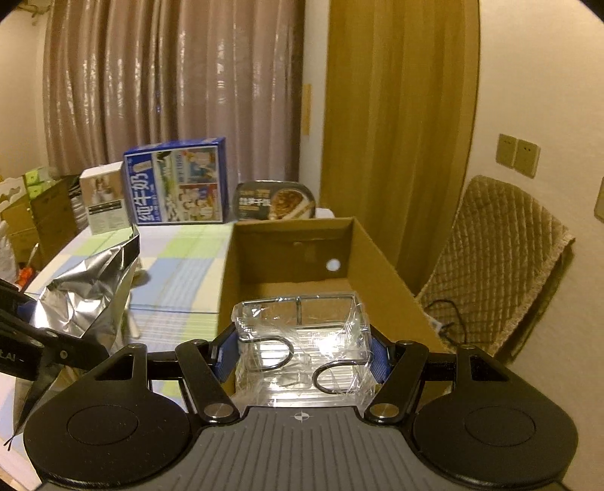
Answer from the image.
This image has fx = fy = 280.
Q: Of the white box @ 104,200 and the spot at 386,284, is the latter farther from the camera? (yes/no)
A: No.
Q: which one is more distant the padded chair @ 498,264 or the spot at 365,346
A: padded chair @ 498,264
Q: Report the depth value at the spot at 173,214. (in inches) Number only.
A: 29
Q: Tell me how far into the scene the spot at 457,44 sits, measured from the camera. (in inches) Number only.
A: 23
